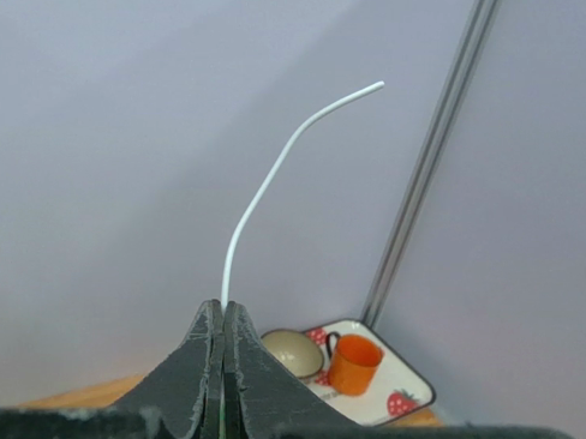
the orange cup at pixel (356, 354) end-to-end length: 115 mm
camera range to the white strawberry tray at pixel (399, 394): 1015 mm
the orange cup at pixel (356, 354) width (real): 82 mm
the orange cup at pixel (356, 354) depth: 1009 mm
